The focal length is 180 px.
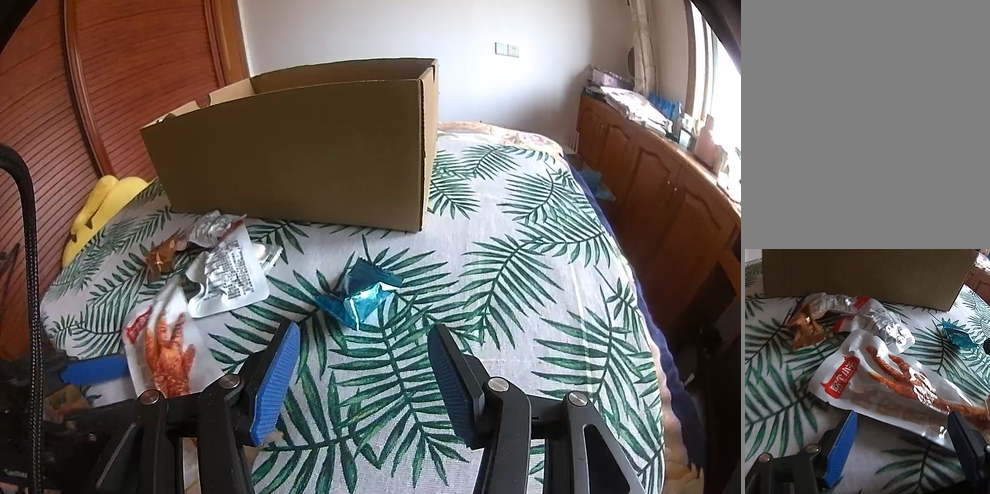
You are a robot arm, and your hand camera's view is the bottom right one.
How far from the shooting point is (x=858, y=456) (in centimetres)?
11.0

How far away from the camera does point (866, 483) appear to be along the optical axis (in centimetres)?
9.8

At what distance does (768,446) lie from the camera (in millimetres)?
103

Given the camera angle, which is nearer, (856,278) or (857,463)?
(857,463)

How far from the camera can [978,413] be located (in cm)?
12.3

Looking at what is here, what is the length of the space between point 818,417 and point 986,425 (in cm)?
13.7

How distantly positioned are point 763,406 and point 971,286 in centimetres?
181.9

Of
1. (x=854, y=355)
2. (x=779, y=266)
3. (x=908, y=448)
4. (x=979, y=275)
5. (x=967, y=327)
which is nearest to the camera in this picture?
(x=908, y=448)

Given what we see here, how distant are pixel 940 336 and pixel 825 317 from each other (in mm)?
150

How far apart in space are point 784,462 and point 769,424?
0.050 m

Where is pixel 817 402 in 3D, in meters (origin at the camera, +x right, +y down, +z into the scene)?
(-0.039, 0.024, 0.132)

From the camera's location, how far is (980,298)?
383mm

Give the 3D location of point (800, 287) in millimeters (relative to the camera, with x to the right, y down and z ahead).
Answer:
(-97, -112, 211)

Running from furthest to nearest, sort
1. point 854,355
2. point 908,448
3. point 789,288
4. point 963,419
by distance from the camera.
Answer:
point 789,288 → point 854,355 → point 908,448 → point 963,419

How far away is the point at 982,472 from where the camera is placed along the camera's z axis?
5.5 centimetres

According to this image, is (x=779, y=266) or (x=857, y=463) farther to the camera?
(x=779, y=266)

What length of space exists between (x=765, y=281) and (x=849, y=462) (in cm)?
24.0

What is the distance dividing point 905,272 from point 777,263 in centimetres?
17.2

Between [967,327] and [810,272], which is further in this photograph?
[967,327]

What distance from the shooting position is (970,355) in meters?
0.203

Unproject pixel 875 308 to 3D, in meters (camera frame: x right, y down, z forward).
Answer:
(0.008, -0.070, 0.191)

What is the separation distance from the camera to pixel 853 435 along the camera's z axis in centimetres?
10.6

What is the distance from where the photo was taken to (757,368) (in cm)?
14.1
